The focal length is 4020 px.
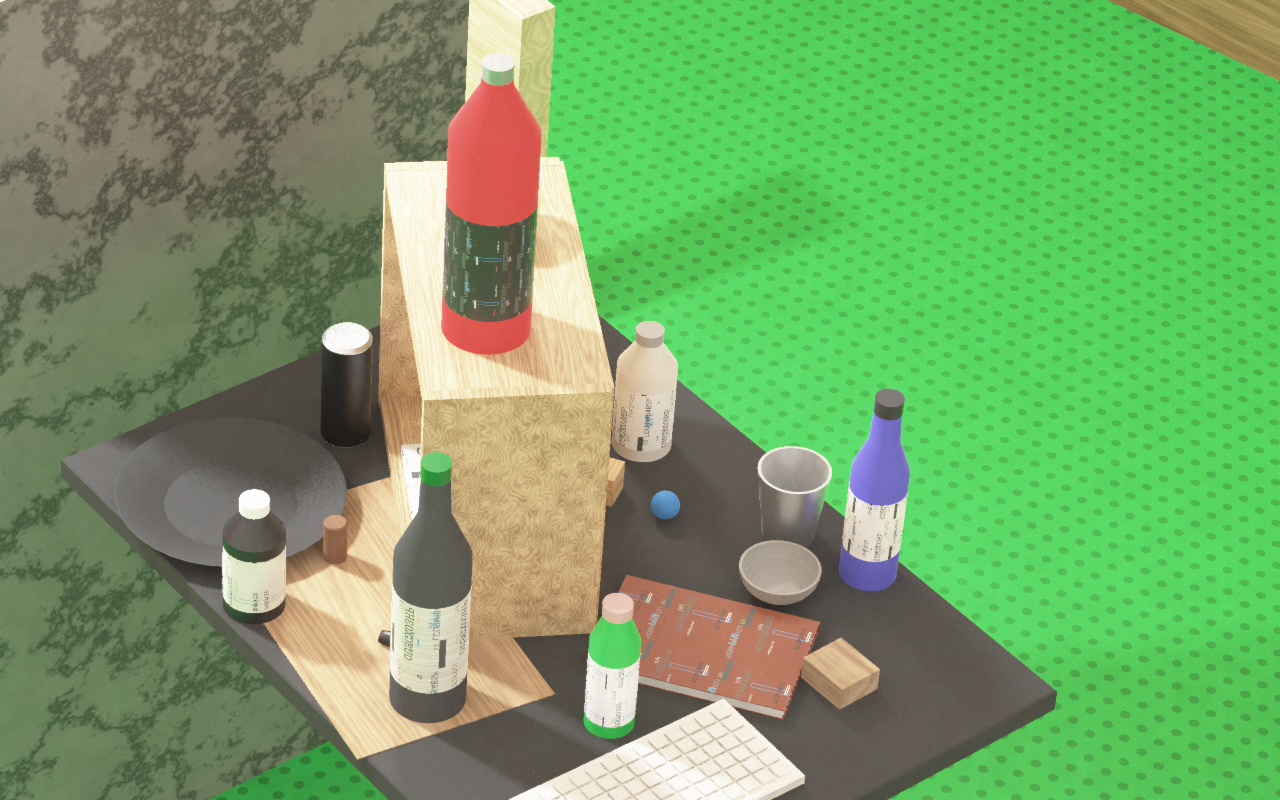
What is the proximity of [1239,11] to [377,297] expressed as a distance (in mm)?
2138

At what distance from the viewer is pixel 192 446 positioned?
4.227 m

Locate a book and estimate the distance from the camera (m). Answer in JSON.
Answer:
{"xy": [718, 647], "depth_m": 4.033}

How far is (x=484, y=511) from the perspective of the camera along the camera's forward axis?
3.933 metres

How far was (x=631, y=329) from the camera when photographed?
572.3 cm

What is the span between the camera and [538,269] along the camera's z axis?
4.007 metres

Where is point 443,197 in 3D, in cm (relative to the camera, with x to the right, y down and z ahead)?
(-20.0, -20.6, 409.2)

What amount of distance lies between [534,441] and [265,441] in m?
0.458

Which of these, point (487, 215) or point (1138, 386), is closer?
point (487, 215)

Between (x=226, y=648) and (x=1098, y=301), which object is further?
(x=1098, y=301)

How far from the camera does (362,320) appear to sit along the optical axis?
4.643m

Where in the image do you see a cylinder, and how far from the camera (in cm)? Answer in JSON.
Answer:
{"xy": [335, 539], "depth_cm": 409.0}

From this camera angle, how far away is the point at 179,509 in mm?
4160

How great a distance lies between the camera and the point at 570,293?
3979mm

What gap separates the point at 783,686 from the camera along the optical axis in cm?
399.4

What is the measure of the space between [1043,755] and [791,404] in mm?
748

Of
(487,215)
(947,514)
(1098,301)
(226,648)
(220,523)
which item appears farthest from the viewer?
(1098,301)

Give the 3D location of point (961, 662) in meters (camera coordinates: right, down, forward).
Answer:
(0.324, 0.265, 4.057)

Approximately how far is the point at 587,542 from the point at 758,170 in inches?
84.10
